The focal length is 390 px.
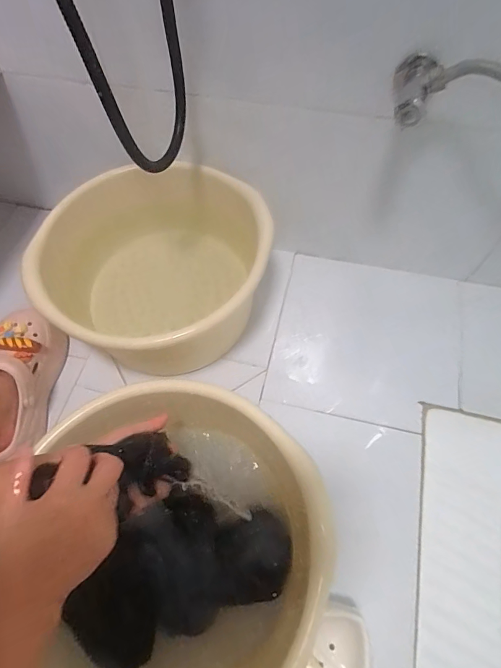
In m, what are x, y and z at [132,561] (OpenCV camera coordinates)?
(-0.144, 0.277, 0.477)

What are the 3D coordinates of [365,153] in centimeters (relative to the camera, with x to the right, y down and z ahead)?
(16.7, -26.3, 57.1)

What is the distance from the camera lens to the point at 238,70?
1.618 feet

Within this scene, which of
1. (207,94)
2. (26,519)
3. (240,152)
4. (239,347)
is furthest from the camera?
(239,347)

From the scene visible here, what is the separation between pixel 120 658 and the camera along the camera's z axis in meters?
0.436

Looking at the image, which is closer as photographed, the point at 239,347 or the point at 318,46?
the point at 318,46

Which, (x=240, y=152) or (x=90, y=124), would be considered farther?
(x=90, y=124)

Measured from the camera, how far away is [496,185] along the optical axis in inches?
22.42

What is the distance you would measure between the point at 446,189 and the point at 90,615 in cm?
73.6

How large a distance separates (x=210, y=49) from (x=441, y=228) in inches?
17.32

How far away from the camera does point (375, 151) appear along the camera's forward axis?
565mm

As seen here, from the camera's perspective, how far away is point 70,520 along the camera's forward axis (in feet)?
1.014

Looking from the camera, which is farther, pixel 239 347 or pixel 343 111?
pixel 239 347

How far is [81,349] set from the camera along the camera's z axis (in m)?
0.684

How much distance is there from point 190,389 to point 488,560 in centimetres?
45.1

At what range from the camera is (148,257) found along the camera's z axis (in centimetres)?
66.3

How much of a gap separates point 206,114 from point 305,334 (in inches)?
14.88

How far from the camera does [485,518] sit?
540mm

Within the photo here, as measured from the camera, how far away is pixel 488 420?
59.4 cm

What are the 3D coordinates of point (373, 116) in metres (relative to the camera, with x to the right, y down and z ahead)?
(0.164, -0.288, 0.521)

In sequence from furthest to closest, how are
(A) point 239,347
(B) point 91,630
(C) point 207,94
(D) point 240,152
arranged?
1. (A) point 239,347
2. (D) point 240,152
3. (C) point 207,94
4. (B) point 91,630

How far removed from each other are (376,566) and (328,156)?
0.578m

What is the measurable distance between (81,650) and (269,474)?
0.281m
